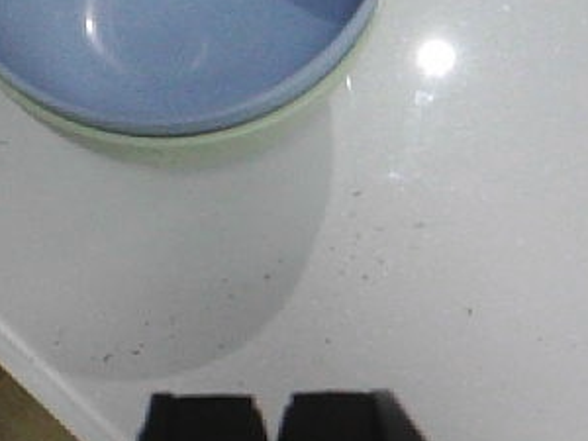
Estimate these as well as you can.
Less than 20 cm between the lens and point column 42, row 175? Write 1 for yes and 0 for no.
0
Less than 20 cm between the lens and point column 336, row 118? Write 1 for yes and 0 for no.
0
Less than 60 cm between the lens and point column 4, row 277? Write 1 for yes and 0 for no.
1
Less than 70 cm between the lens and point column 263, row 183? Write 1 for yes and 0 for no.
1
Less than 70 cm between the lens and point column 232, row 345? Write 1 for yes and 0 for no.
1
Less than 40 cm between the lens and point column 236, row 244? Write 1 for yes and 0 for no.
1
